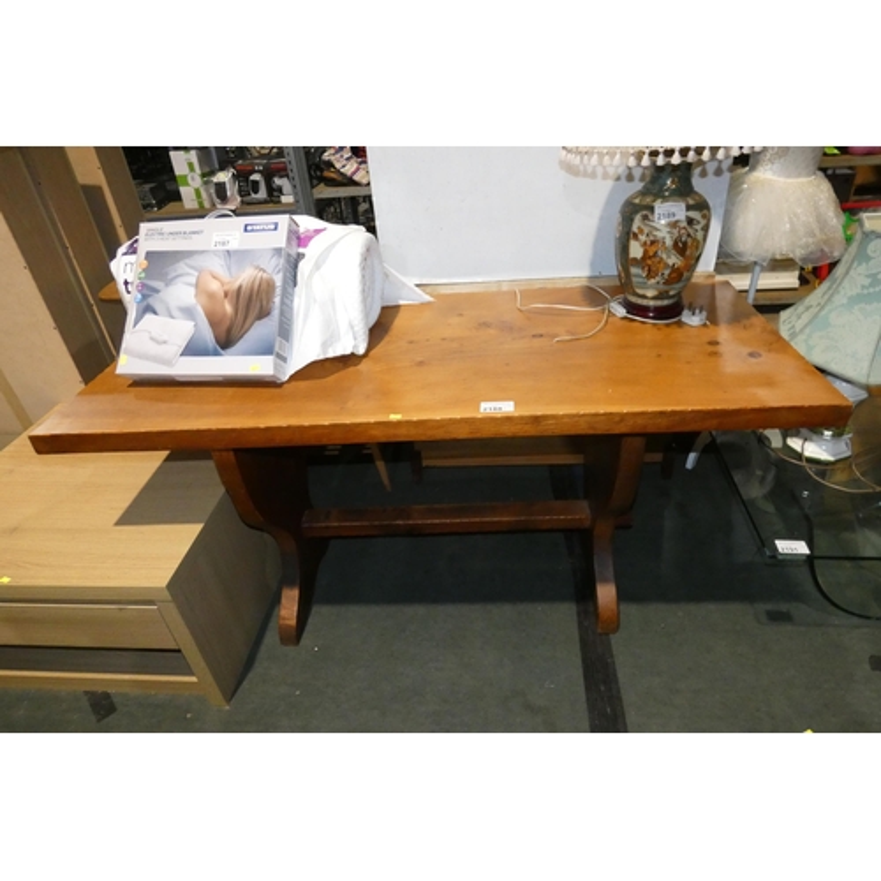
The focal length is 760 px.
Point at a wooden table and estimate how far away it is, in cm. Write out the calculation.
Pixel: (453, 400)
Opposite edges: (37, 450), (820, 379)
Apparent size = √((820 − 37)² + (450 − 379)²) = 786 px
Physical size ≈ 140.4 cm
Distance = focal length × physical size / apparent size = 760 × 140.4 / 786 = 135.8 cm
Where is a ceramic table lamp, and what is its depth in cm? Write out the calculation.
Pixel: (656, 221)
Opposite edges: (651, 147), (663, 321)
Apparent size = √((663 − 651)² + (321 − 147)²) = 174 px
Physical size ≈ 31.7 cm
Distance = focal length × physical size / apparent size = 760 × 31.7 / 174 = 138.5 cm
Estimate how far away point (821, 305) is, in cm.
147.7
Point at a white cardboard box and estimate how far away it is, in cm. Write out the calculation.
Pixel: (212, 300)
Opposite edges: (118, 372), (298, 235)
Apparent size = √((298 − 118)² + (372 − 235)²) = 226 px
Physical size ≈ 40.5 cm
Distance = focal length × physical size / apparent size = 760 × 40.5 / 226 = 136.2 cm
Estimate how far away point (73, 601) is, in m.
1.477
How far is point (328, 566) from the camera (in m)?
1.916
